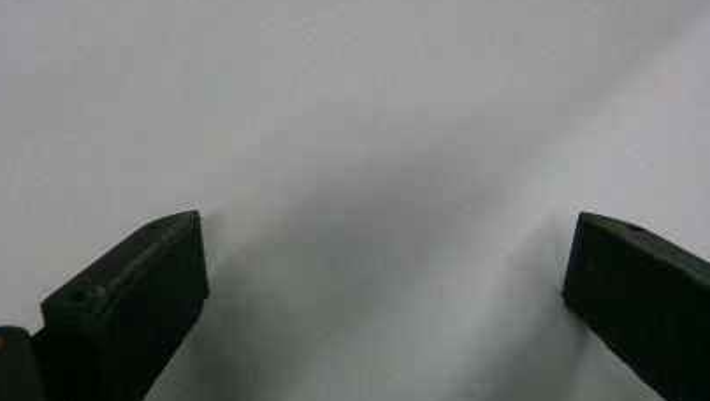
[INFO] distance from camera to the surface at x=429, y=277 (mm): 105
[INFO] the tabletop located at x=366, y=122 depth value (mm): 127
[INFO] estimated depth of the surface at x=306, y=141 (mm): 124
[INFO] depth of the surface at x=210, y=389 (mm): 94
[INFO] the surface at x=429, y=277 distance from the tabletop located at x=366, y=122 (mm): 54
